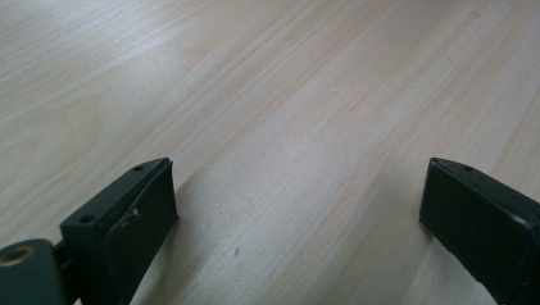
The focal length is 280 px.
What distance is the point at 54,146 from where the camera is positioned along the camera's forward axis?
117mm

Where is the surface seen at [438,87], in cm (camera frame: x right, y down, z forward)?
(7.9, -3.0, 12.9)

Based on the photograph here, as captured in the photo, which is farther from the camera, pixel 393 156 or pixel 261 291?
pixel 393 156

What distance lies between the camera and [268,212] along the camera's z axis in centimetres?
10.5

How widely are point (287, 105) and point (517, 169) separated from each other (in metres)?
0.096

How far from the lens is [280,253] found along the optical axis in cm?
9.9

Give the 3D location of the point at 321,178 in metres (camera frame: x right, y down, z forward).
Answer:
(0.020, 0.010, 0.111)

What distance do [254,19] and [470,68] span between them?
0.112 metres

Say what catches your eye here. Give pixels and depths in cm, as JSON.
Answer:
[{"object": "tabletop", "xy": [268, 95], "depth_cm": 12.9}]

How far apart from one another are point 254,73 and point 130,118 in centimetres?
6.0

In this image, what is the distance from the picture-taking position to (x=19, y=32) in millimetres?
145

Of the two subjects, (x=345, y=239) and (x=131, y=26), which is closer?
(x=345, y=239)

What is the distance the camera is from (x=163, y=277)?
9.6 centimetres

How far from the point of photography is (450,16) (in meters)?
0.152

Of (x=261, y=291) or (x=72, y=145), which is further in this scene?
(x=72, y=145)

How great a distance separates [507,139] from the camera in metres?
0.117

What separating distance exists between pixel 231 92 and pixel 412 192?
3.47 inches

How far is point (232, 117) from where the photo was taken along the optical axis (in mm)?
124
